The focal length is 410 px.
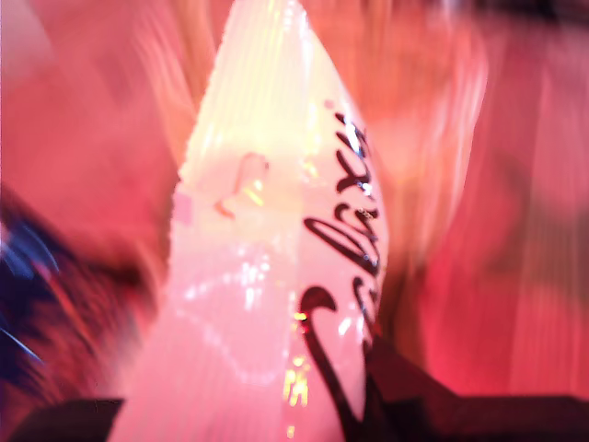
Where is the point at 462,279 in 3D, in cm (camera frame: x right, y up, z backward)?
(11.2, -3.7, -29.1)

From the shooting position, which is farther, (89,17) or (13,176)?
(89,17)

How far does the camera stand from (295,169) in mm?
86

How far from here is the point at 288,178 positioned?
0.085 meters

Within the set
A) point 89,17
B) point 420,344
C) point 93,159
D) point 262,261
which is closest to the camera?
point 262,261

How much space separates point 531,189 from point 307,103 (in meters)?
0.318

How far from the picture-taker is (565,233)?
318 mm

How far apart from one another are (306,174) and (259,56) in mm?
29

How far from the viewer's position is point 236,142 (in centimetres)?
8.7

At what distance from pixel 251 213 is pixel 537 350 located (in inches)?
9.83

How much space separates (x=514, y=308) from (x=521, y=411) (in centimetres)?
25.2

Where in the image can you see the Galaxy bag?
[276, 276]

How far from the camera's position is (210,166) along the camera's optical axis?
85mm

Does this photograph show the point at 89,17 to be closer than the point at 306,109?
No

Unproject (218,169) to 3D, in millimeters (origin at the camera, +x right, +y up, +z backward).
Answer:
(-17, 11, -84)

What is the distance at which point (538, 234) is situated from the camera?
0.317 m

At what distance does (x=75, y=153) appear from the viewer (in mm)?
363

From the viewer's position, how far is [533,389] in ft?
0.800
